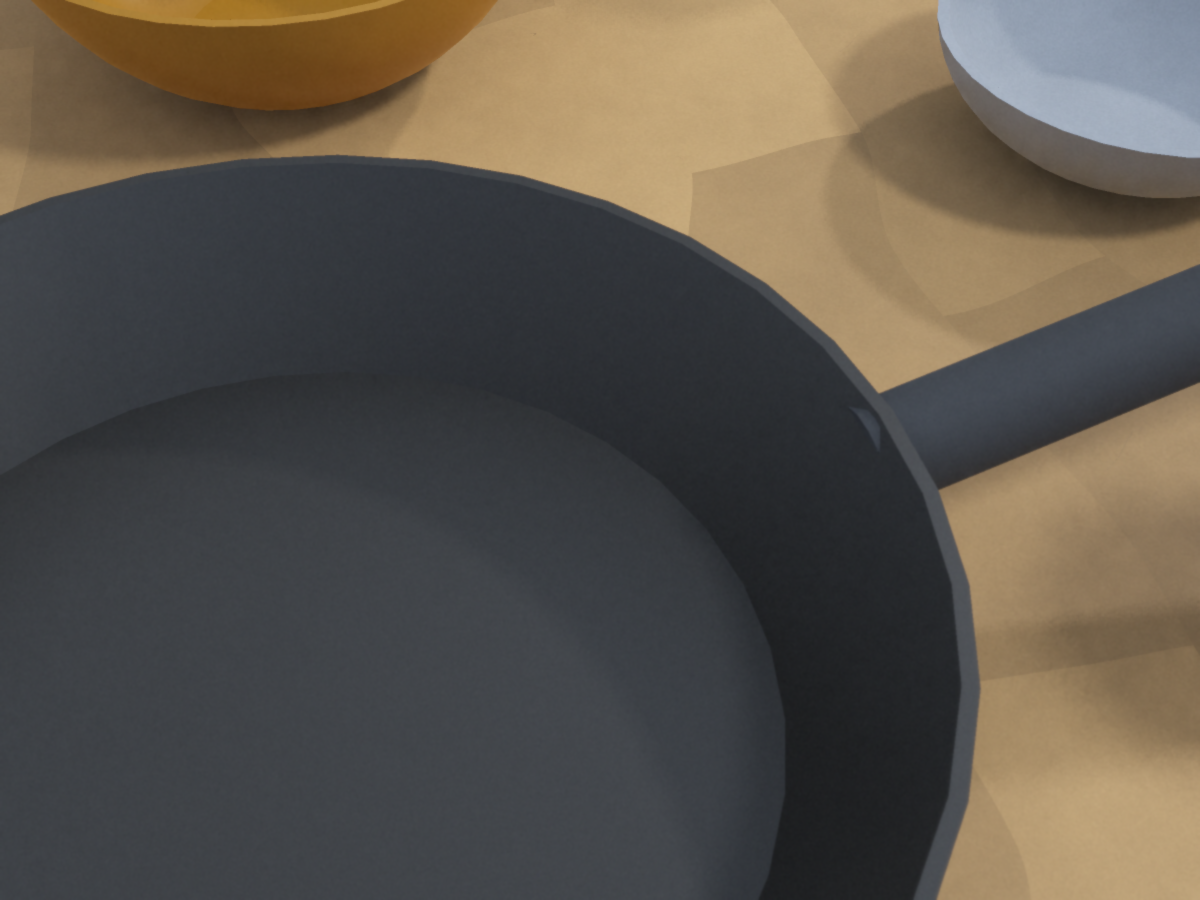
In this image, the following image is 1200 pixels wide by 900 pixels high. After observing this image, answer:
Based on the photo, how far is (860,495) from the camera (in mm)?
278

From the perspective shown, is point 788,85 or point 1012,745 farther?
point 788,85

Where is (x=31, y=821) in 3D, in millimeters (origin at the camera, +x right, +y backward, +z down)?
(-101, -264, 66)

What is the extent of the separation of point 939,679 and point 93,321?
0.648 ft

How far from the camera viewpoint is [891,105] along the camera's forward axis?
42.5 cm

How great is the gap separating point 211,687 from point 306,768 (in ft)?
0.088

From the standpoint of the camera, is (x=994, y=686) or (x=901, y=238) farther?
(x=901, y=238)

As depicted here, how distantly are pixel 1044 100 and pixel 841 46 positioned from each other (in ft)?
0.207

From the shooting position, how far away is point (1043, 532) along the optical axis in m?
0.317

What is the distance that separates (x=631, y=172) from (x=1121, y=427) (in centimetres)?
14.5

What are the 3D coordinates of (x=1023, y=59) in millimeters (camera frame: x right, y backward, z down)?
(122, -430, -113)

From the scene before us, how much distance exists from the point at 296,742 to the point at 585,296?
11.4 centimetres

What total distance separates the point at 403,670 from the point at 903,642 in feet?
0.314

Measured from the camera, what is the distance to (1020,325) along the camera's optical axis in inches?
14.26

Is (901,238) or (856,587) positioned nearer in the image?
(856,587)

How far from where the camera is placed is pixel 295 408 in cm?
33.5

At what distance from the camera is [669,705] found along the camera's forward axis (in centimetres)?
28.2

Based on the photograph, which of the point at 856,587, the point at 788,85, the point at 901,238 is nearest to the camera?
the point at 856,587

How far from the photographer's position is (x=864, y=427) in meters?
0.278

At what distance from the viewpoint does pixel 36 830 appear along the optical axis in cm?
26.3

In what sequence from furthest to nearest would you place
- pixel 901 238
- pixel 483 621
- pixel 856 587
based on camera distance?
pixel 901 238 → pixel 483 621 → pixel 856 587

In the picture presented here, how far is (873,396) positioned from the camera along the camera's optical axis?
0.281m

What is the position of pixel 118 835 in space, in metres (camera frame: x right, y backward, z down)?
(-0.085, -0.262, 0.068)
